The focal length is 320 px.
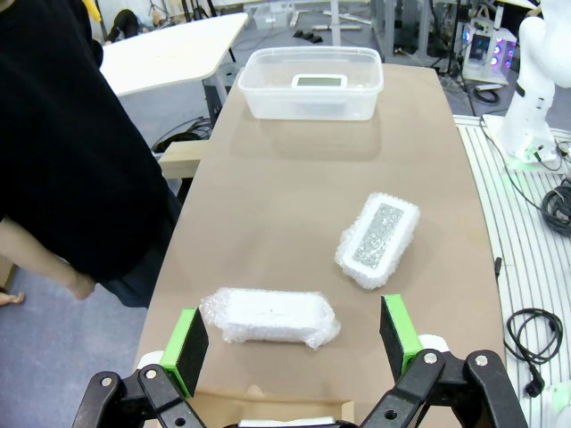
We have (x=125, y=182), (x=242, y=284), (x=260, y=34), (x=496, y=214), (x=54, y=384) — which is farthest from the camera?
(x=260, y=34)

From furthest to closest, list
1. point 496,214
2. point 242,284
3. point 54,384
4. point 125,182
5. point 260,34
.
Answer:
point 260,34 → point 54,384 → point 496,214 → point 125,182 → point 242,284

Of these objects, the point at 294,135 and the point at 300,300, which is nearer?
the point at 300,300

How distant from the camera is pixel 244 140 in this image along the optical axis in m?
0.73

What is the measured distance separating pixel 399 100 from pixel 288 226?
46.1cm

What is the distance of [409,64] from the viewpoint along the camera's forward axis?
2.20m

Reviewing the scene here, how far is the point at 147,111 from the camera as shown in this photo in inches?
97.05

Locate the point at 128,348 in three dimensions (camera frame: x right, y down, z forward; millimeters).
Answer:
(-787, 638, 1384)

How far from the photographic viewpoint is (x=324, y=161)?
0.67 metres

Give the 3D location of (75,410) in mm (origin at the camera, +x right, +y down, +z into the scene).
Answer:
(-1088, 979, 1190)

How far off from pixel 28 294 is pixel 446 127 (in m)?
2.37

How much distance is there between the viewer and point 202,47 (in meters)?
1.10

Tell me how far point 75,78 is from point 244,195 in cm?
39.9

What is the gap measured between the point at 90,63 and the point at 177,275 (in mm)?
426

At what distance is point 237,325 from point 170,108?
243.1 cm

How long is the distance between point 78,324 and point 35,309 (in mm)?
423

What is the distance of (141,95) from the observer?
2.63 meters

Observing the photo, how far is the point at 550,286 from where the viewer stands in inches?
22.15

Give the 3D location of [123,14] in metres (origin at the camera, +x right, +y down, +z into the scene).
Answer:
(-2.011, -2.499, 3.038)

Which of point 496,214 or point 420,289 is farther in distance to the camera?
point 496,214

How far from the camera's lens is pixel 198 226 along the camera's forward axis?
0.61 m

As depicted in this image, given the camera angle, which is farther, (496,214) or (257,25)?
(257,25)

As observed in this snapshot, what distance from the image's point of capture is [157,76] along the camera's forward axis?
3.311 ft
